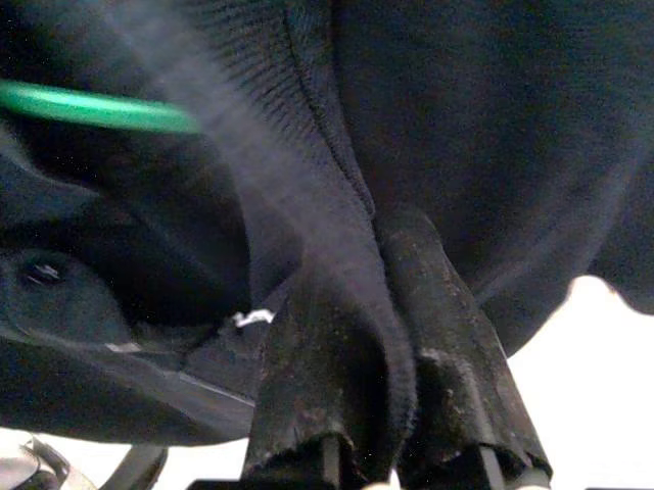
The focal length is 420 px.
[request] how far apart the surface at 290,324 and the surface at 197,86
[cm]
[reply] 5 centimeters
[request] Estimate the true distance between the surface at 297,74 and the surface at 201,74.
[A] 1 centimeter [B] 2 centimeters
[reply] B
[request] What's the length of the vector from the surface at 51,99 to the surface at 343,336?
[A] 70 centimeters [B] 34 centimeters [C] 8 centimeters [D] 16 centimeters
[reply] C
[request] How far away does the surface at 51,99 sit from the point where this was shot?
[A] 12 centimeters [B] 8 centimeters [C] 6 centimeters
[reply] B
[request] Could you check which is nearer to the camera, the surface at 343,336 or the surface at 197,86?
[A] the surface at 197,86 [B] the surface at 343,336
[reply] B
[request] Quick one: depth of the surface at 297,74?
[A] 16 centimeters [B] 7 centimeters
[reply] B
